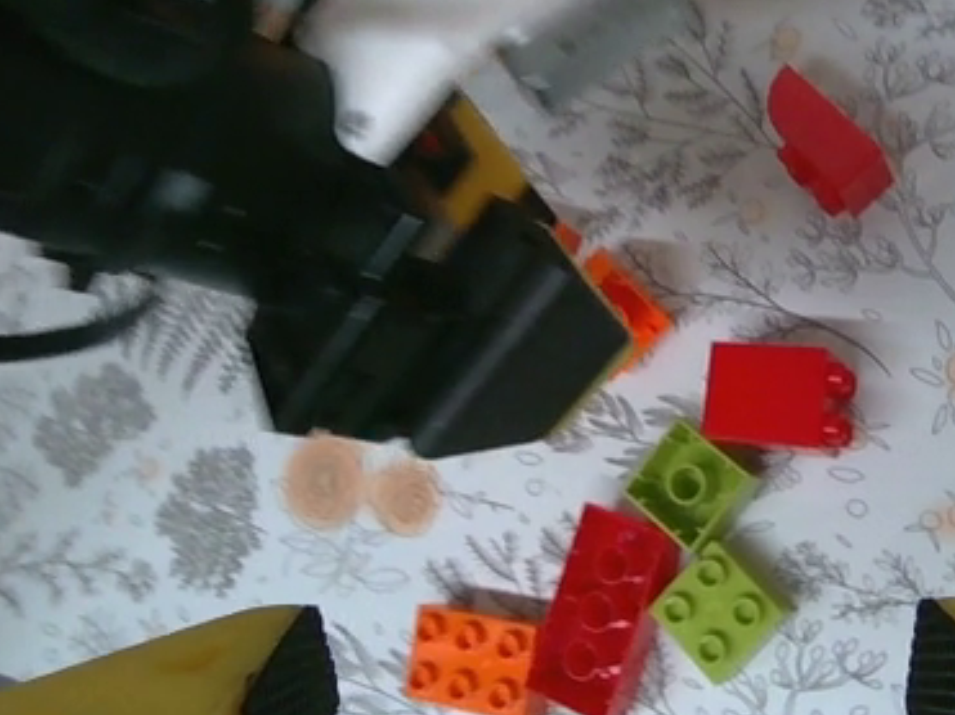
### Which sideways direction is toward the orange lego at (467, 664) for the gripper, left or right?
Left.

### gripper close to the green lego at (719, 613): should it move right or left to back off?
Left.

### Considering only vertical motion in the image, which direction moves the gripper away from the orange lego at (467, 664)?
Up.

